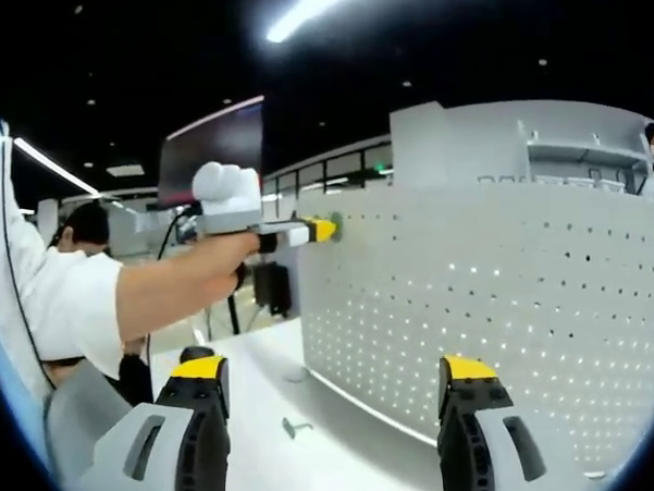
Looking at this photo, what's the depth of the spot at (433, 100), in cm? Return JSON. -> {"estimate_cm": 217.9}
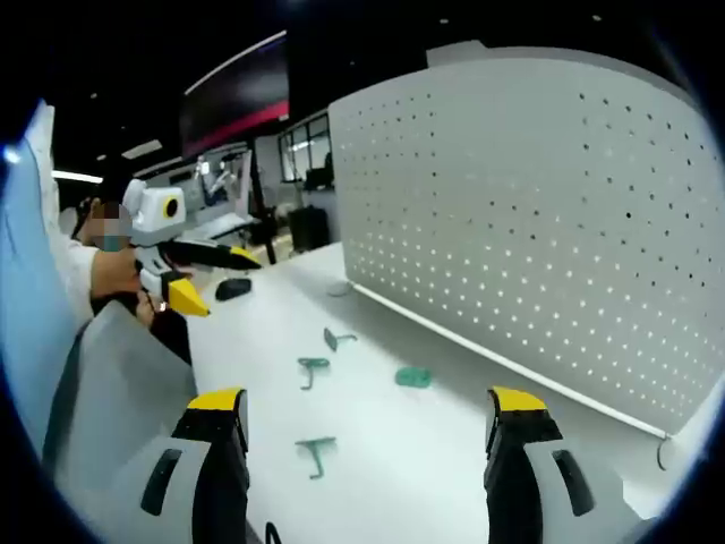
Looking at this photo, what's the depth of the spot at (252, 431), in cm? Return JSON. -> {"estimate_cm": 21.5}
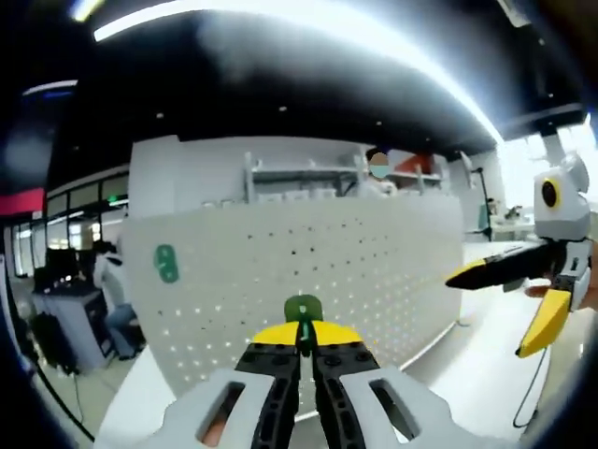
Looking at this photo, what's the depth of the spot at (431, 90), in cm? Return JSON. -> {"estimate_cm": 175.7}
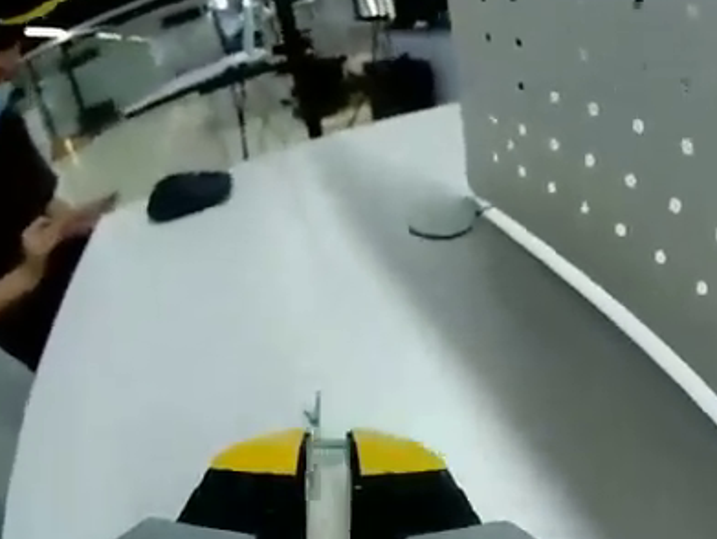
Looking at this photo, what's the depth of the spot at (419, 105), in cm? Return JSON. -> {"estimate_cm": 227.3}
